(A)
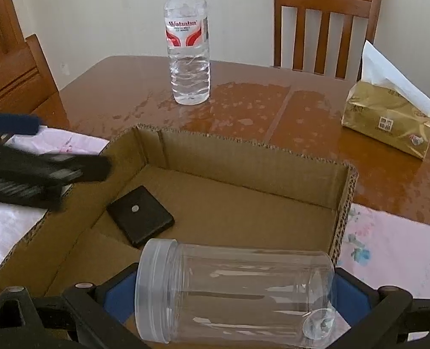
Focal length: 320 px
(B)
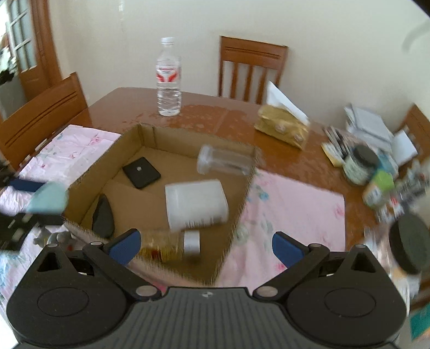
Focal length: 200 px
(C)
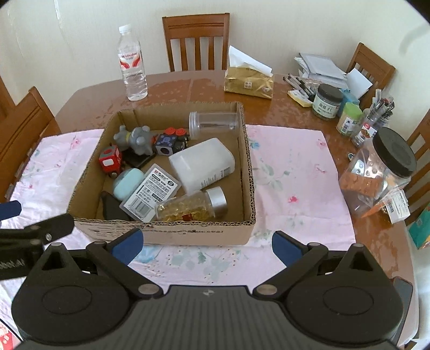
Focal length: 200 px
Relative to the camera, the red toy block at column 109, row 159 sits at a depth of 290 mm.
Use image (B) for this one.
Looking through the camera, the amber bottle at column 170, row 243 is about 236 mm away.
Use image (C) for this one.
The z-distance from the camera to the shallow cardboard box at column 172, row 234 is 234 mm.
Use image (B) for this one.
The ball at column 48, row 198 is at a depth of 158 mm.
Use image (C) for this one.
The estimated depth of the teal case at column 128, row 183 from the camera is 293 mm.
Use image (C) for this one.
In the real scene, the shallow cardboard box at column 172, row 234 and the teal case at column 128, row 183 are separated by 118 mm, point to point.
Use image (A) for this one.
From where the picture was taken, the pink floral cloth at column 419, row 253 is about 271 mm away.
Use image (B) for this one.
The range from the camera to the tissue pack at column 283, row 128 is 464 mm.
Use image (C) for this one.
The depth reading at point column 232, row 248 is 273 mm.
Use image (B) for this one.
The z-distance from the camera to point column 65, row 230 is 261 mm.
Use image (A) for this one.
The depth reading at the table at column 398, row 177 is 354 mm.
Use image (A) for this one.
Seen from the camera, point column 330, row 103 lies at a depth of 482 mm.
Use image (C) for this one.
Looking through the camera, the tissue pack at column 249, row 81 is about 457 mm away.
